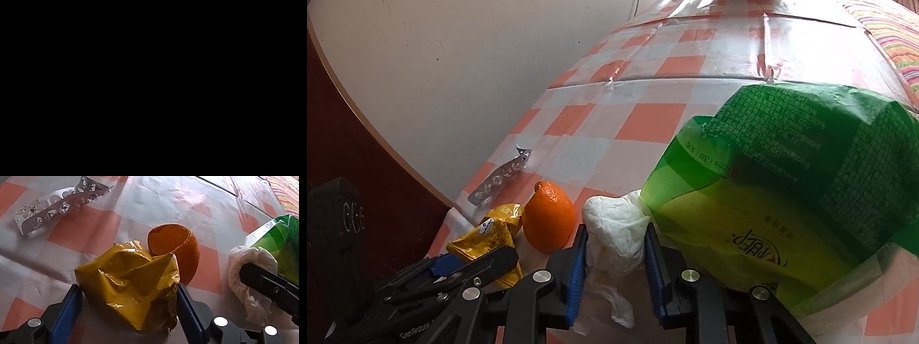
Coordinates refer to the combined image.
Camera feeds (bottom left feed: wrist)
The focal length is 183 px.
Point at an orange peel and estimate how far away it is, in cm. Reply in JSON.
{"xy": [183, 246], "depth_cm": 13.4}
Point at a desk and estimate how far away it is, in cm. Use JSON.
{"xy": [172, 192], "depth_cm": 23.4}
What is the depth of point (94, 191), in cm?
16.5
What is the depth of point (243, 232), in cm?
22.5
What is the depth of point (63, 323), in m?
0.080
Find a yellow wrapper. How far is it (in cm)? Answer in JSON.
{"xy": [131, 290], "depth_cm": 10.6}
